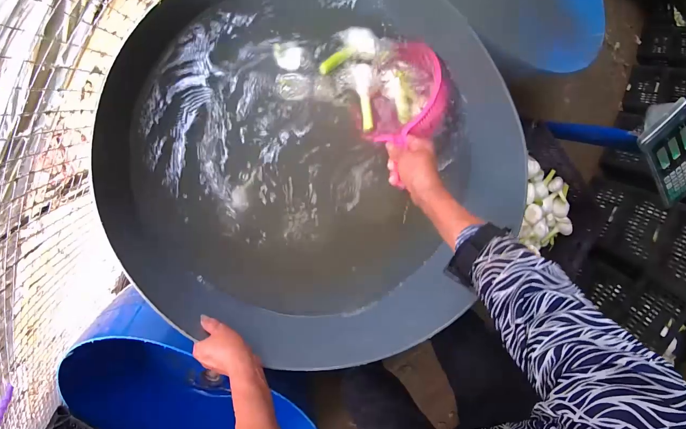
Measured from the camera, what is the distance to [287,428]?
0.507 m

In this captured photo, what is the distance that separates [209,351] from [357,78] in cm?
46.3

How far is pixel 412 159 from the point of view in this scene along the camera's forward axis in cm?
44.6

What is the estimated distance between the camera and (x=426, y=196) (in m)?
0.430

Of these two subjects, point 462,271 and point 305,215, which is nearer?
point 462,271

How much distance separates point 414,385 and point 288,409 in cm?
77.9

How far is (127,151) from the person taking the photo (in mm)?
412

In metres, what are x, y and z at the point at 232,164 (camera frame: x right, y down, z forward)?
(-0.171, -0.079, 0.491)

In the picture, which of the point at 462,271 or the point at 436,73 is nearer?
the point at 462,271

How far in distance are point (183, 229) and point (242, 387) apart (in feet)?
0.935

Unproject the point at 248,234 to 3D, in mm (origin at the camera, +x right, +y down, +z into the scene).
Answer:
(-154, 32, 523)

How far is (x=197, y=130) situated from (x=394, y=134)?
0.309 metres

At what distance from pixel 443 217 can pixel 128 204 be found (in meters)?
0.470

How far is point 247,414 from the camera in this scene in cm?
31.6

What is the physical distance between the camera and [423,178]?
1.430ft

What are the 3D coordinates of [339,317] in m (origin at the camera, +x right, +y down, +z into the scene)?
(-0.004, 0.187, 0.584)

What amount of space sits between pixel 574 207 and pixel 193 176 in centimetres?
96.7

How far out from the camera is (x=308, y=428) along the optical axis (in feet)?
1.694

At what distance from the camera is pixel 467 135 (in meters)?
0.543

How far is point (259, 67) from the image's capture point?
0.445 metres

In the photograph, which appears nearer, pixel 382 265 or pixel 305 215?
pixel 305 215
